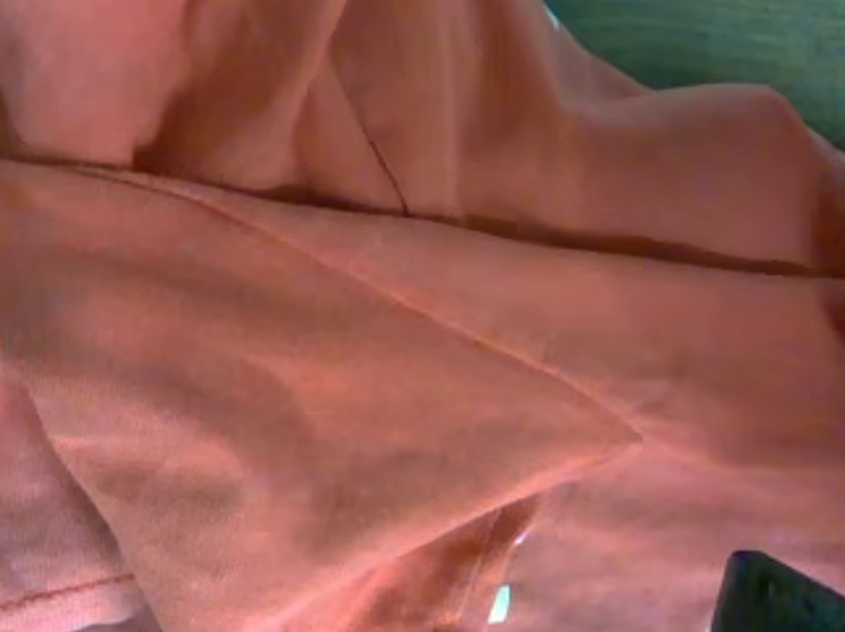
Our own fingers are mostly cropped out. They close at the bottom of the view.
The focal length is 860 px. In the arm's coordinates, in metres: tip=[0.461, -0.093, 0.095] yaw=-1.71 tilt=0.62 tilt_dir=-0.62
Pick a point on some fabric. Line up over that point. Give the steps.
Fabric: pixel (182, 289)
Spot straight below the gripper: (196, 517)
Error right in the image ≈ -0.002 m
Error up in the image ≈ 0.041 m
Image right, in the arm's axes = (cos(yaw), sin(yaw)) = (cos(-1.71), sin(-1.71)) = (-0.139, -0.990)
Image up, in the arm's axes = (-sin(yaw), cos(yaw)) = (0.990, -0.139)
Move = error right × image right + error up × image up = -0.002 × (-0.139, -0.990) + 0.041 × (0.990, -0.139) = (0.041, -0.004) m
Target = tip + move = (0.461, -0.093) + (0.041, -0.004) = (0.502, -0.097) m
Distance to move = √(0.041² + (-0.004)²) = 0.041 m
Lined up before moving (within 0.02 m)? 0.041 ≥ 0.02, so no
